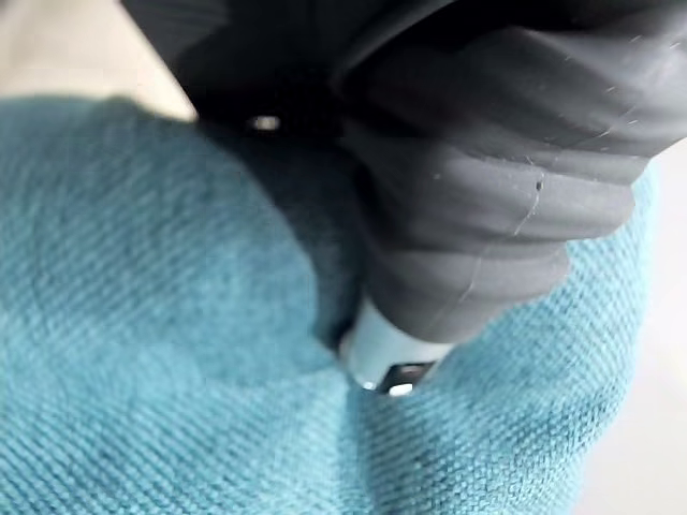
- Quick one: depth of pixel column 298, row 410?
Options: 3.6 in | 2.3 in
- 3.6 in
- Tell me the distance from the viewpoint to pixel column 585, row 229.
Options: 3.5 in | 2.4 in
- 2.4 in
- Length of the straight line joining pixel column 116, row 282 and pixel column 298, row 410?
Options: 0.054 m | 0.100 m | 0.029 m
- 0.054 m
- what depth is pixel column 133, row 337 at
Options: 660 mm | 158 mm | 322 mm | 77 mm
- 77 mm
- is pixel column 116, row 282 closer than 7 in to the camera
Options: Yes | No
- Yes
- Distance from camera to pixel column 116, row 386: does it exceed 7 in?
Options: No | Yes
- No
